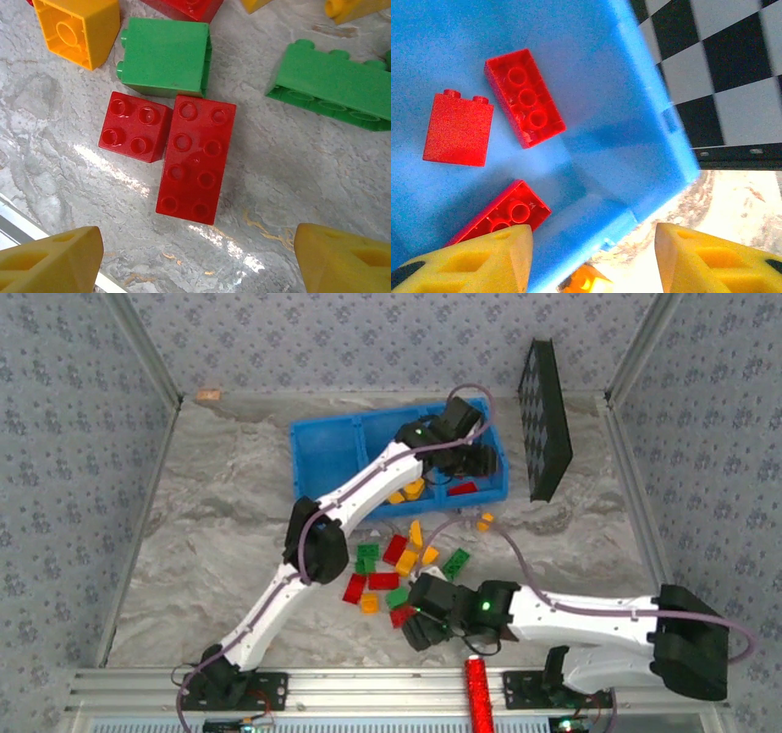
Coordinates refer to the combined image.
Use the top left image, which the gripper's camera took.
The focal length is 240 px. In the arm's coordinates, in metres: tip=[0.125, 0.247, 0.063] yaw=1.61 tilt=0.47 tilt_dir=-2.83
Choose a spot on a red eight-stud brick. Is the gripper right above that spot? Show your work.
Red eight-stud brick: pixel (196, 158)
Going straight down, the gripper lands at: (206, 216)
Offset right in the image ≈ -0.004 m
Offset up in the image ≈ 0.029 m
Image right, in the arm's axes = (cos(yaw), sin(yaw)) = (cos(1.61), sin(1.61)) = (-0.039, 0.999)
Image up, in the arm's axes = (-sin(yaw), cos(yaw)) = (-0.999, -0.039)
Move = offset right · image right + offset up · image up = -0.004 · (-0.039, 0.999) + 0.029 · (-0.999, -0.039) = (-0.029, -0.005) m
Goal = tip + move = (0.125, 0.247) + (-0.029, -0.005) = (0.096, 0.242) m
Length of the move = √((-0.029)² + (-0.005)²) = 0.029 m
Lined up (within 0.02 m)? 0.029 ≥ 0.02, so no
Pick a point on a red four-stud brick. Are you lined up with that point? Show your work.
Red four-stud brick: pixel (133, 127)
Going straight down, the gripper lands at: (206, 216)
Offset right in the image ≈ -0.037 m
Offset up in the image ≈ 0.046 m
Image right, in the arm's axes = (cos(yaw), sin(yaw)) = (cos(1.61), sin(1.61)) = (-0.039, 0.999)
Image up, in the arm's axes = (-sin(yaw), cos(yaw)) = (-0.999, -0.039)
Move = offset right · image right + offset up · image up = -0.037 · (-0.039, 0.999) + 0.046 · (-0.999, -0.039) = (-0.045, -0.039) m
Goal = tip + move = (0.125, 0.247) + (-0.045, -0.039) = (0.080, 0.208) m
Length of the move = √((-0.045)² + (-0.039)²) = 0.060 m
Lined up (within 0.02 m)? 0.060 ≥ 0.02, so no
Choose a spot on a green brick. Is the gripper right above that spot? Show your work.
Green brick: pixel (165, 57)
Going straight down, the gripper lands at: (206, 216)
Offset right in the image ≈ -0.015 m
Offset up in the image ≈ 0.078 m
Image right, in the arm's axes = (cos(yaw), sin(yaw)) = (cos(1.61), sin(1.61)) = (-0.039, 0.999)
Image up, in the arm's axes = (-sin(yaw), cos(yaw)) = (-0.999, -0.039)
Move = offset right · image right + offset up · image up = -0.015 · (-0.039, 0.999) + 0.078 · (-0.999, -0.039) = (-0.077, -0.018) m
Goal = tip + move = (0.125, 0.247) + (-0.077, -0.018) = (0.048, 0.229) m
Length of the move = √((-0.077)² + (-0.018)²) = 0.079 m
Lined up (within 0.02 m)? 0.079 ≥ 0.02, so no
